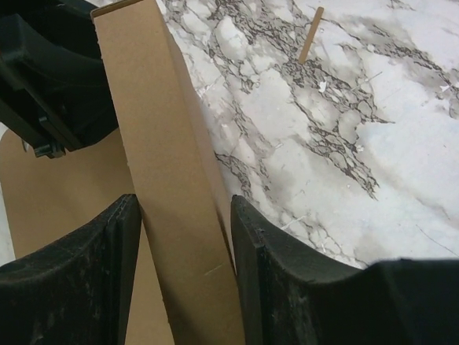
Which way should I jog the tool to line it up with the small wooden stick @ (321, 9), left or right?
Compared with the jaws, the small wooden stick @ (321, 9) is off to the right.
How far from the camera would you say the small wooden stick @ (321, 9) is in inches?
The small wooden stick @ (321, 9) appears at a camera distance of 10.7 inches.
